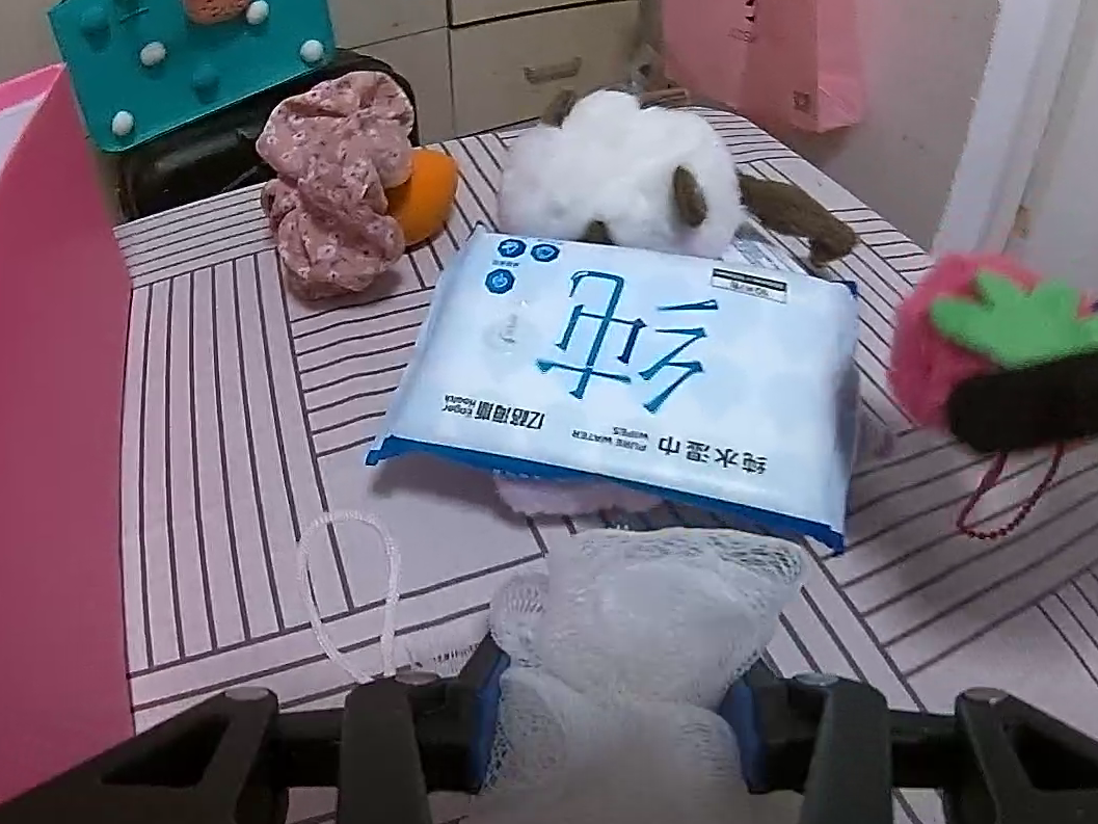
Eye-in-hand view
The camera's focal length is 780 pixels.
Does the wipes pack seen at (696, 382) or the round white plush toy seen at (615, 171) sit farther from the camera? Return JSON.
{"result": "round white plush toy"}
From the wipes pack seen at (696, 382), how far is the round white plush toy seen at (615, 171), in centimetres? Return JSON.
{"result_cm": 8.0}
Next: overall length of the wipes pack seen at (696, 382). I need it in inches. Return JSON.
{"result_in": 4.8}
